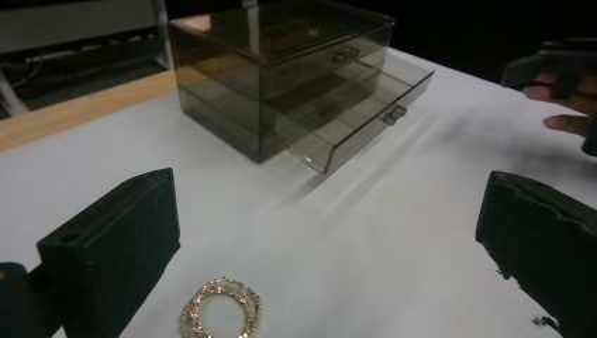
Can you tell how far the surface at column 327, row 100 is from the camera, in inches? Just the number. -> 13.4
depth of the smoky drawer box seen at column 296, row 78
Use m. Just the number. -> 0.280
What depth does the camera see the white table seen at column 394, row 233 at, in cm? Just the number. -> 26.3
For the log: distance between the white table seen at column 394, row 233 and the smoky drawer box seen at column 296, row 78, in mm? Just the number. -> 163
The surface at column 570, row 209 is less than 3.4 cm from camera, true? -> No.
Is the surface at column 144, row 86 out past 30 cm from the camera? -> Yes.
